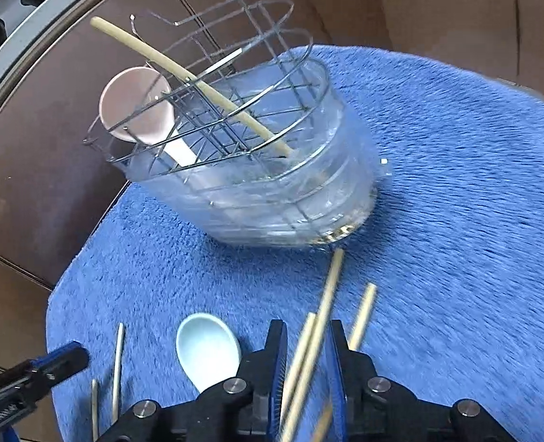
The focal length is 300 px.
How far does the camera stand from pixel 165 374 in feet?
0.662

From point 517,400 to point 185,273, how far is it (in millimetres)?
264

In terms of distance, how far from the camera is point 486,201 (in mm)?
159

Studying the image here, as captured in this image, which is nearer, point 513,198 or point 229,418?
point 229,418

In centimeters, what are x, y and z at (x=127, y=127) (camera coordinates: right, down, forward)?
(-9.8, -6.4, 17.4)

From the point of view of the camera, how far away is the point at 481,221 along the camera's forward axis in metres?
0.154

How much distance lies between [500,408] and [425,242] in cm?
11.2

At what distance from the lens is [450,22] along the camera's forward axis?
60.0 centimetres

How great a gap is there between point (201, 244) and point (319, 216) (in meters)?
0.137

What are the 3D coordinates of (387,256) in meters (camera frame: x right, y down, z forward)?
(0.073, 0.022, 0.174)

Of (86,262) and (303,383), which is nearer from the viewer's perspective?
(303,383)

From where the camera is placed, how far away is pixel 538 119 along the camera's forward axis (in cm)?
16.3

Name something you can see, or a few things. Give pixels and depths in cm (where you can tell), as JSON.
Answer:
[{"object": "blue spoon", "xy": [207, 348], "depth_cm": 18.0}, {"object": "blue towel", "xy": [501, 233], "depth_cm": 14.3}, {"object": "clear utensil holder", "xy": [272, 190]}, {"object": "pink spoon", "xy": [136, 102], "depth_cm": 17.3}]

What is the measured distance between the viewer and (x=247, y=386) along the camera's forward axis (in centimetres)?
7.3

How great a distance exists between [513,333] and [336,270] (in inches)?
4.64

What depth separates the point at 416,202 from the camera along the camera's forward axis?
0.607 ft

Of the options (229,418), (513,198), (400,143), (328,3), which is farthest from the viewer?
(328,3)

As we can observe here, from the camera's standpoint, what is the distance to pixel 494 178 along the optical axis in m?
0.164
